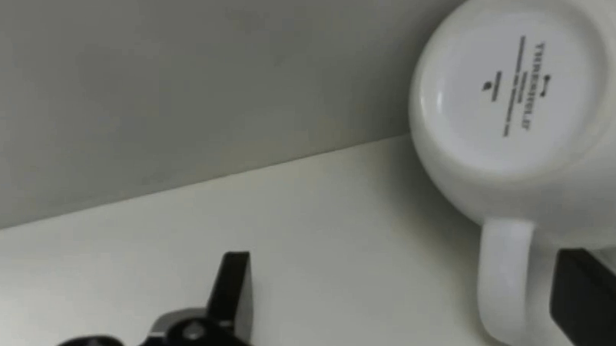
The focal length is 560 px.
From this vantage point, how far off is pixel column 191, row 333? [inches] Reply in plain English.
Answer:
The depth of pixel column 191, row 333 is 4 inches.
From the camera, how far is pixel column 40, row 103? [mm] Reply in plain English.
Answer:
Pixel column 40, row 103 appears at a camera distance of 119 millimeters.
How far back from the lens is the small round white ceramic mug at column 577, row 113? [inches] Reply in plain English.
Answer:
The small round white ceramic mug at column 577, row 113 lies at roughly 7 inches from the camera.
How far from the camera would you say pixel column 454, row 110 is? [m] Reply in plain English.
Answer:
Pixel column 454, row 110 sits 0.19 meters from the camera.
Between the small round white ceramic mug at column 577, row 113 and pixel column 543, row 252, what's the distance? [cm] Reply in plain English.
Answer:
The real-world distance between the small round white ceramic mug at column 577, row 113 and pixel column 543, row 252 is approximately 5 centimeters.
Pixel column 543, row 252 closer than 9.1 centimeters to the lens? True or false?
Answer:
false
